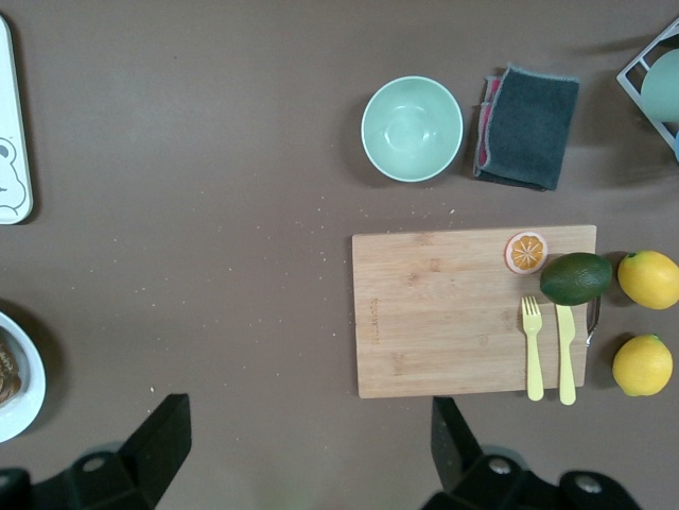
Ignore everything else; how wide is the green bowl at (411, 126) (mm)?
about 118 mm
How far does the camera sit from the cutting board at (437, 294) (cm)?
about 56.3 cm
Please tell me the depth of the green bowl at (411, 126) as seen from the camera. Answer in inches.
about 20.3 in
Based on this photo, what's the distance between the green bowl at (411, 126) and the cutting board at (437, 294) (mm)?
about 225 mm
